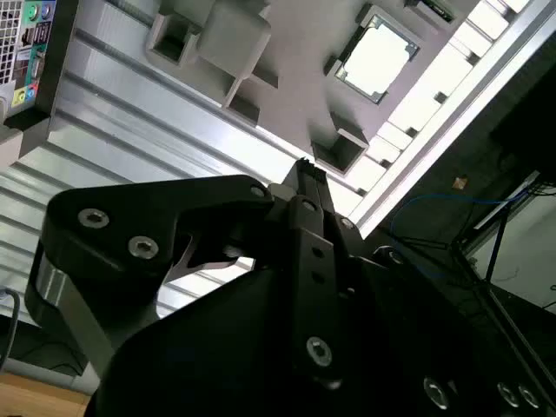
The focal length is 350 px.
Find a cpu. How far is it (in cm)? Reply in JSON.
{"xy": [375, 60], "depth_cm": 28.1}
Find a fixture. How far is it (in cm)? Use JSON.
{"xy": [287, 70], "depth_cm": 29.9}
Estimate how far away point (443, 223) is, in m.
1.39
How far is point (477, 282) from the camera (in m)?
1.13
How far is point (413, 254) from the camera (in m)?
1.42
